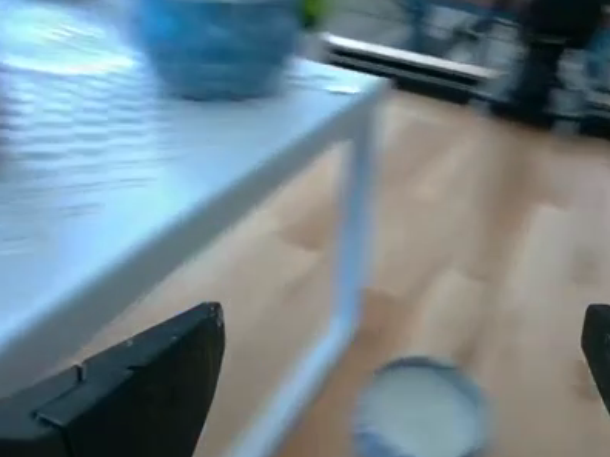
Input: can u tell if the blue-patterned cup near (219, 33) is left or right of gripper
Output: Going by the photo, left.
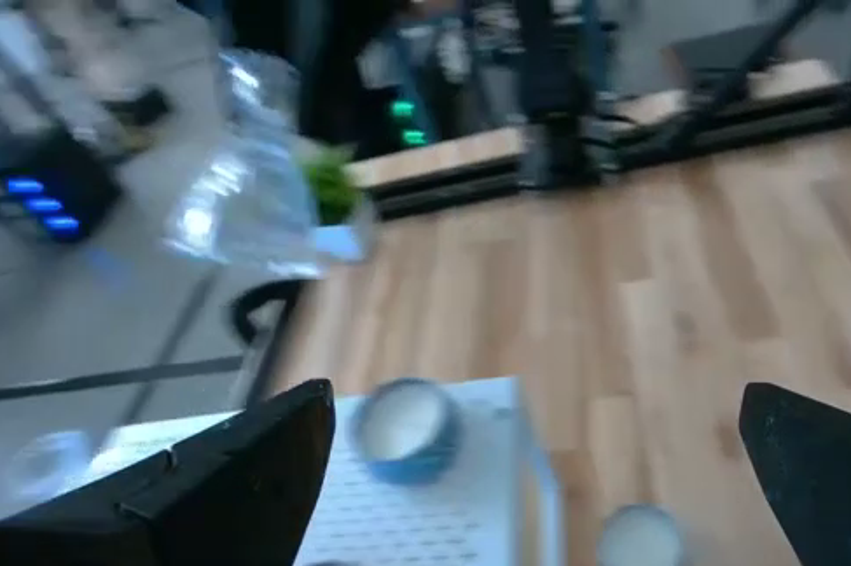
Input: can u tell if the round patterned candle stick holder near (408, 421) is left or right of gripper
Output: Going by the photo, left.
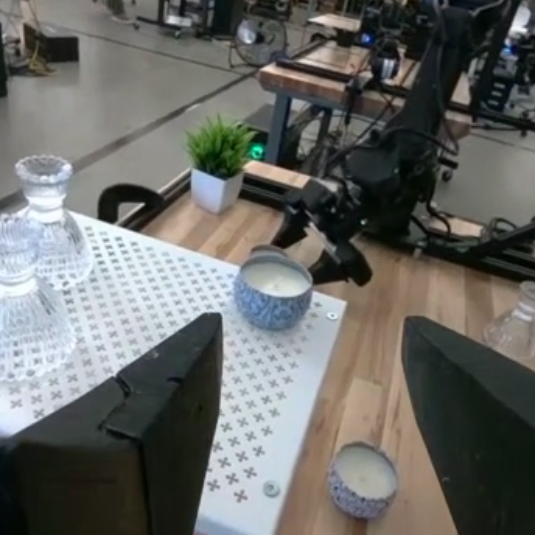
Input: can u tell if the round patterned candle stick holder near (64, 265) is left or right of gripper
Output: Going by the photo, left.
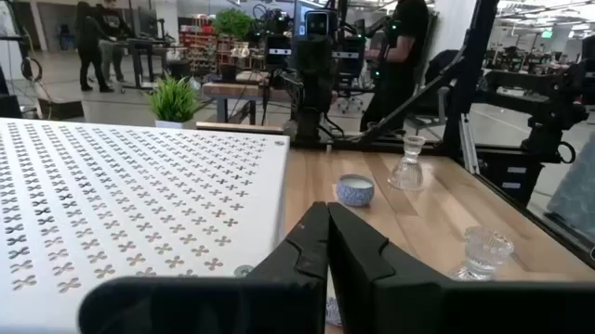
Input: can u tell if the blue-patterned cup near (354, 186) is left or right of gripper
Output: Going by the photo, right.
